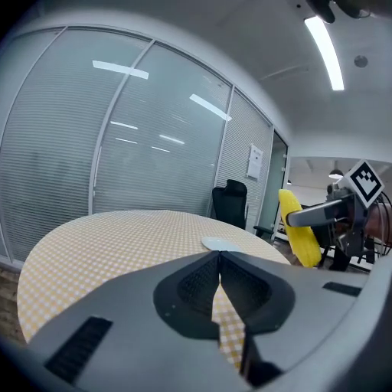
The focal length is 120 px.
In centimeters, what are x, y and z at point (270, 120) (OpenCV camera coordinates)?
(122.3, -132.0, 152.3)

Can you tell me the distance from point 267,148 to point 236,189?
45.66 inches

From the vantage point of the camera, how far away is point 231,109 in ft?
3.83

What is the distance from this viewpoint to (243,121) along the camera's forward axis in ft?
4.23

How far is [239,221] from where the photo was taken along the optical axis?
124.5cm

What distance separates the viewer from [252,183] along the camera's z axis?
5.108 feet

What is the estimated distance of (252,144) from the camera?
1.43 meters

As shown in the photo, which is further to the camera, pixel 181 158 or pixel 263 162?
pixel 263 162

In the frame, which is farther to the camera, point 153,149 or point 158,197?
point 158,197

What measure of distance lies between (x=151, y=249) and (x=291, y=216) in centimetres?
42.5

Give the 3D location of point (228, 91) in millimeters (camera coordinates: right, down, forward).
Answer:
(353, -1305, 1104)

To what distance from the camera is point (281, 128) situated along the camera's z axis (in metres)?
1.80

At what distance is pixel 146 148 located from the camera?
0.87 meters

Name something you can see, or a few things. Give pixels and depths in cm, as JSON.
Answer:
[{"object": "corn cob", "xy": [298, 231], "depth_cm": 14.8}, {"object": "plate", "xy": [222, 243], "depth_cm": 47.8}]

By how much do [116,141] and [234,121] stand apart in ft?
4.14

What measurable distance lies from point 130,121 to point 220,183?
1.03 m

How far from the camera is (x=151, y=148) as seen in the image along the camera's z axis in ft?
2.92

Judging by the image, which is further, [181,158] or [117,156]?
[181,158]
